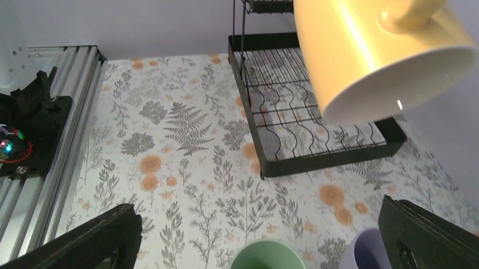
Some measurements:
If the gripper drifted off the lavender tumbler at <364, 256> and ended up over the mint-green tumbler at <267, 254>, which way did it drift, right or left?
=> left
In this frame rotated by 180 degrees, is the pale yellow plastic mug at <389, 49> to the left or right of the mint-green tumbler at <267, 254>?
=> left
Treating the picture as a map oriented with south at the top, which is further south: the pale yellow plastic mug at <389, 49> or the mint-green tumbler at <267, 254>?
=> the pale yellow plastic mug
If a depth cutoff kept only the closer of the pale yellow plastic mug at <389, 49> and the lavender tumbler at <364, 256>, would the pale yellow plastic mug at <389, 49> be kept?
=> yes
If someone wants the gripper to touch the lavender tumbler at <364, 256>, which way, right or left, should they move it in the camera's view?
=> right
